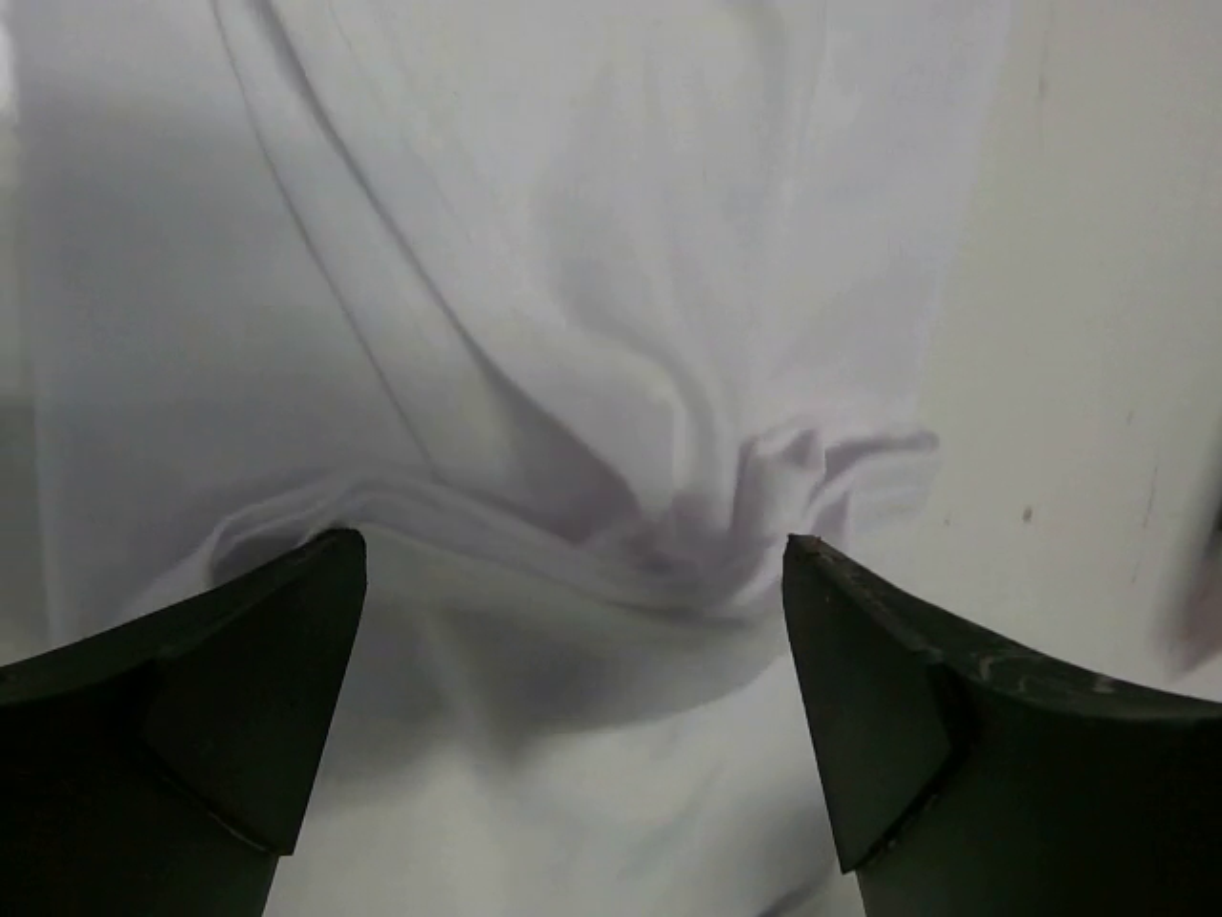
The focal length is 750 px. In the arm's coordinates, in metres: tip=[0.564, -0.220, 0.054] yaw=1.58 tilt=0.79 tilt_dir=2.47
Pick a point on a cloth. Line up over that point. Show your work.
Cloth: pixel (631, 344)
Where the gripper would land: (504, 505)
Error right in the image ≈ 0.033 m
Error up in the image ≈ 0.035 m
Image right, in the arm's axes = (cos(yaw), sin(yaw)) = (cos(1.58), sin(1.58)) = (-0.009, 1.000)
Image up, in the arm's axes = (-sin(yaw), cos(yaw)) = (-1.000, -0.009)
Move = error right * image right + error up * image up = 0.033 * (-0.009, 1.000) + 0.035 * (-1.000, -0.009) = (-0.035, 0.033) m
Target = tip + move = (0.564, -0.220) + (-0.035, 0.033) = (0.529, -0.187) m
Distance to move = sqrt((-0.035)^2 + 0.033^2) = 0.048 m
Lined up before the move (within 0.02 m)? 0.048 >= 0.02, so no
